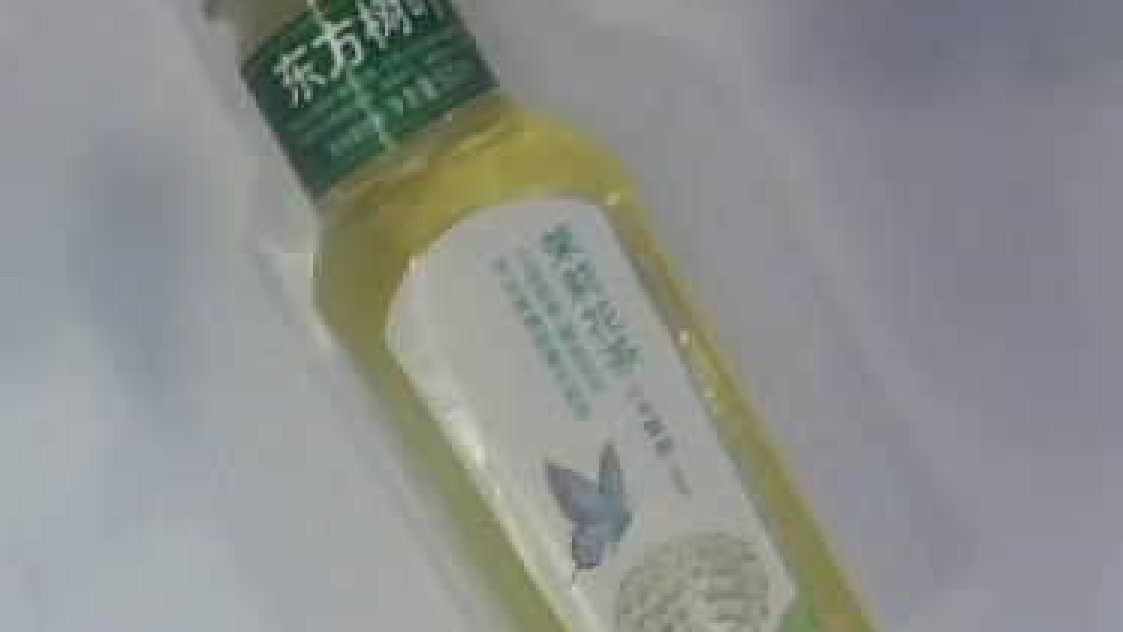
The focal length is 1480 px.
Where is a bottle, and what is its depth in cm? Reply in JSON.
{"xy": [576, 419], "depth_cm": 25.6}
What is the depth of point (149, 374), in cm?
31.3
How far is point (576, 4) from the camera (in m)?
0.307
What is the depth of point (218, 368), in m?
0.314
